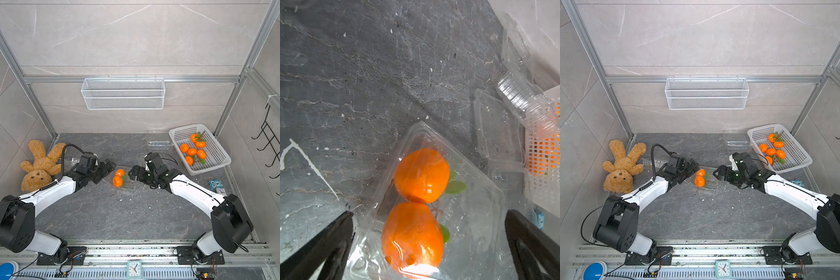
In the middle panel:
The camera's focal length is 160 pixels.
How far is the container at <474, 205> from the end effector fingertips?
245 mm
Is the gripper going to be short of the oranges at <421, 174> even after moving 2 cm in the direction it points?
Yes
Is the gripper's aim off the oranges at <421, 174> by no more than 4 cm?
Yes
